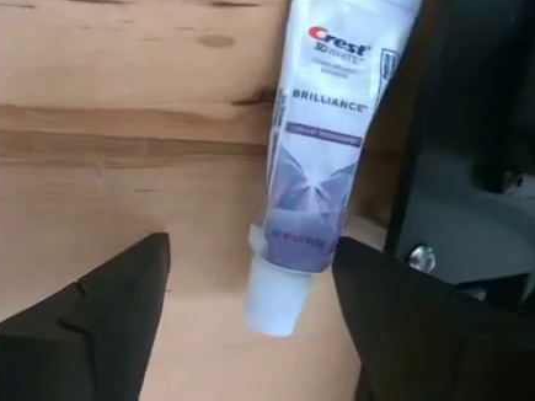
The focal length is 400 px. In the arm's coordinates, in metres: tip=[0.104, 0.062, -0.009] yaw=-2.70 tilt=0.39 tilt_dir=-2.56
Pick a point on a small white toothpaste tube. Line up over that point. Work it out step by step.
Small white toothpaste tube: pixel (354, 7)
Spot straight below the gripper: (257, 251)
Offset right in the picture ~ 0.027 m
Offset up in the picture ~ 0.062 m
Picture right, in the arm's axes = (cos(yaw), sin(yaw)) = (cos(-2.70), sin(-2.70)) = (-0.904, -0.427)
Picture up, in the arm's axes = (-sin(yaw), cos(yaw)) = (0.427, -0.904)
Move = offset right * picture right + offset up * picture up = 0.027 * (-0.904, -0.427) + 0.062 * (0.427, -0.904) = (0.002, -0.068) m
Target = tip + move = (0.104, 0.062) + (0.002, -0.068) = (0.106, -0.006) m
Distance to move = sqrt(0.002**2 + (-0.068)**2) = 0.068 m
Already lined up (within 0.02 m)? 0.068 >= 0.02, so no
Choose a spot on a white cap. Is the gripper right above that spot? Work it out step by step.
White cap: pixel (278, 289)
Spot straight below the gripper: (257, 251)
Offset right in the picture ~ 0.003 m
Offset up in the picture ~ -0.009 m
Picture right, in the arm's axes = (cos(yaw), sin(yaw)) = (cos(-2.70), sin(-2.70)) = (-0.904, -0.427)
Picture up, in the arm's axes = (-sin(yaw), cos(yaw)) = (0.427, -0.904)
Move = offset right * picture right + offset up * picture up = 0.003 * (-0.904, -0.427) + (-0.009) * (0.427, -0.904) = (-0.007, 0.007) m
Target = tip + move = (0.104, 0.062) + (-0.007, 0.007) = (0.097, 0.069) m
Distance to move = sqrt((-0.007)**2 + 0.007**2) = 0.010 m
Lined up (within 0.02 m)? 0.010 < 0.02, so yes
